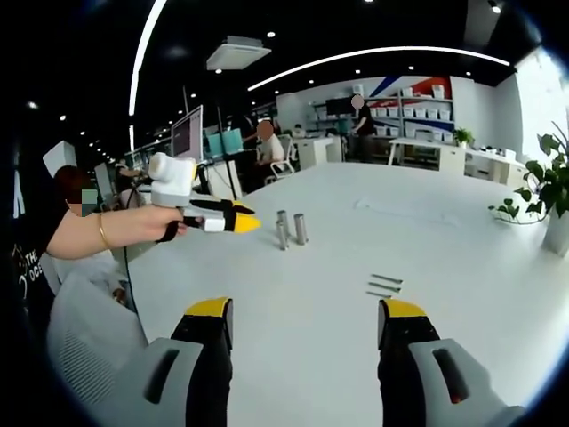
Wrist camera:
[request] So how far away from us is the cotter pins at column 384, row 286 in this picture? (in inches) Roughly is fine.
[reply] The distance from the camera to the cotter pins at column 384, row 286 is 10 inches.
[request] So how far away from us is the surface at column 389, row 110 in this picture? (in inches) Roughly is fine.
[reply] The distance from the camera to the surface at column 389, row 110 is 161 inches.
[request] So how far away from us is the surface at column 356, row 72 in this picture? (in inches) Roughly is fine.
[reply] The distance from the camera to the surface at column 356, row 72 is 159 inches.
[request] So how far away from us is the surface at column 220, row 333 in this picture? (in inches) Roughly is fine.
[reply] The distance from the camera to the surface at column 220, row 333 is 3 inches.
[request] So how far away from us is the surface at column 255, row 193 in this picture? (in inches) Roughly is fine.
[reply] The distance from the camera to the surface at column 255, row 193 is 30 inches.
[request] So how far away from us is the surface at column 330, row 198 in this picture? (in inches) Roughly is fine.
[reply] The distance from the camera to the surface at column 330, row 198 is 24 inches.
